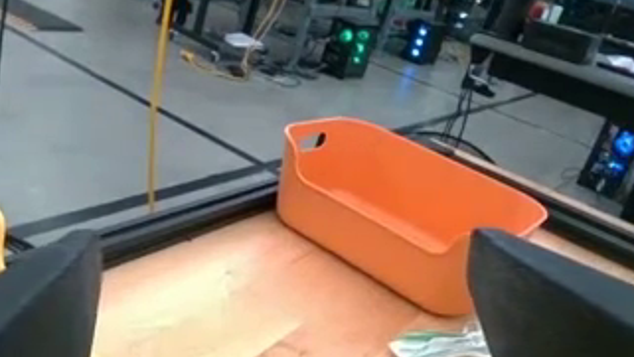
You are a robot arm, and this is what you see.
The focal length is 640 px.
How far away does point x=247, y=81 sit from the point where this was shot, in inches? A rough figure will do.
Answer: 140 inches
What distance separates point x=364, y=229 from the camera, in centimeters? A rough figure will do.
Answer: 49 centimeters
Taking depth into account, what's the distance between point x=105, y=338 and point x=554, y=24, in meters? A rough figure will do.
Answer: 0.98 meters
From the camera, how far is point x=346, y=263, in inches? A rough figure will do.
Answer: 20 inches
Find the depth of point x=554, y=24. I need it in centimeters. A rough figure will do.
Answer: 111 centimeters
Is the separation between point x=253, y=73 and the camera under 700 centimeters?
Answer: Yes
